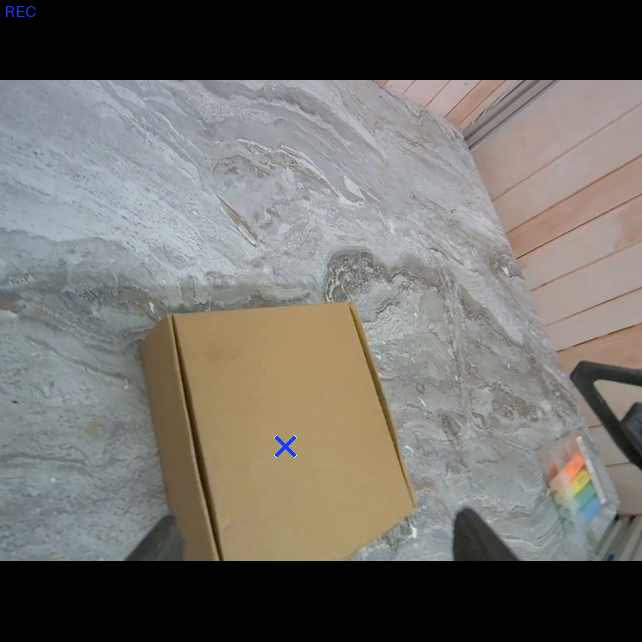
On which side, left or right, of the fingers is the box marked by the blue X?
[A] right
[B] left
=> B
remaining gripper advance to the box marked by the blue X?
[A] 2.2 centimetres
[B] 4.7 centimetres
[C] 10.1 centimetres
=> C
